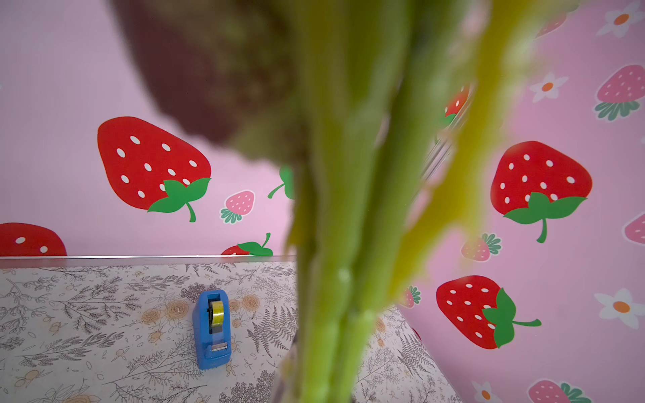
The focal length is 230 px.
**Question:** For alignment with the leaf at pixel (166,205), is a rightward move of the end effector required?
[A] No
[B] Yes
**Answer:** [A]

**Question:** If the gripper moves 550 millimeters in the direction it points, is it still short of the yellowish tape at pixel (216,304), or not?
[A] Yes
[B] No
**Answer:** [B]

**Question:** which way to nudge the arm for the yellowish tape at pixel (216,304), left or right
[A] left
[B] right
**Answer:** [A]

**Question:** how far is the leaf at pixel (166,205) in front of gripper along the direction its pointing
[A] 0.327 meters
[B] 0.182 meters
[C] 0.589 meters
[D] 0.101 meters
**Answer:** [A]

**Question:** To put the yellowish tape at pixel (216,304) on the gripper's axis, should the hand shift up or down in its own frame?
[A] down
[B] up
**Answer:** [A]

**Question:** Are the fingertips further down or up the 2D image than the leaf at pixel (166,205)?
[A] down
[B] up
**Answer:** [A]

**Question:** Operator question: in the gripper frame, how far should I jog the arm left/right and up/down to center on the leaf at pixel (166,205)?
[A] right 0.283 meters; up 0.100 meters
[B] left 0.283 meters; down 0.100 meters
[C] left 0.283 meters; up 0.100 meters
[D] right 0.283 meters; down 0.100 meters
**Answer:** [B]

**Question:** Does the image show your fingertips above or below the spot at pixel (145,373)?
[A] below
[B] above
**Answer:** [B]

